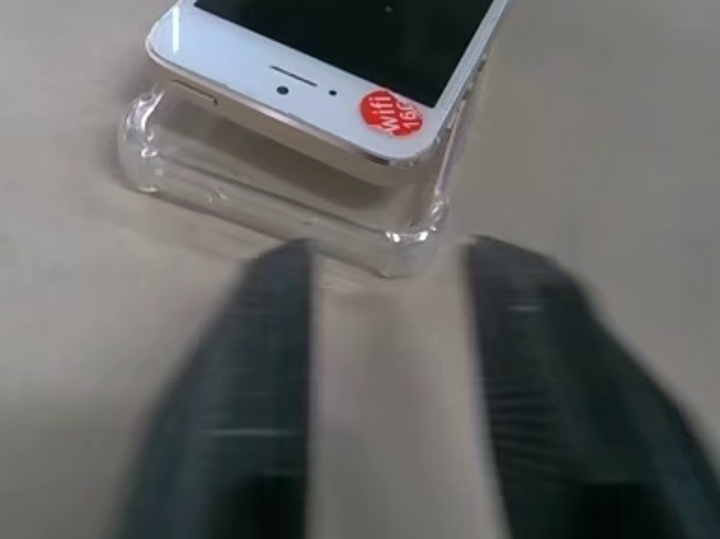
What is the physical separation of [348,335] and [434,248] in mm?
24

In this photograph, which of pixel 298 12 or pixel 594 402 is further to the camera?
pixel 298 12

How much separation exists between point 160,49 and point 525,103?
0.076m

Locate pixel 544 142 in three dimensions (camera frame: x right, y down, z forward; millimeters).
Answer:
(36, -25, 145)

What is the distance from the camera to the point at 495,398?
76 millimetres

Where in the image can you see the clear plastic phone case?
[283, 181]

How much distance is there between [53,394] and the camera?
3.73 inches

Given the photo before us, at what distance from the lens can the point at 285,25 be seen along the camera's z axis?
12.4 centimetres

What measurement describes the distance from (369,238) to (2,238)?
57mm

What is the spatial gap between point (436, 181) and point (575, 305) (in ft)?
0.175

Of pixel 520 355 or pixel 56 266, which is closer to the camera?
pixel 520 355

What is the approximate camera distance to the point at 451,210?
5.10 inches

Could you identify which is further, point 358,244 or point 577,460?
point 358,244

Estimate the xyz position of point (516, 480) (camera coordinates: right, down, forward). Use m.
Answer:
(0.015, 0.021, 0.074)

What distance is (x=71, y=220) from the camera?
112 millimetres

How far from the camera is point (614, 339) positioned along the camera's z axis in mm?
77

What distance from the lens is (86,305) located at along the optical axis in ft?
0.343

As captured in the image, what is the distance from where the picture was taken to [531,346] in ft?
0.241
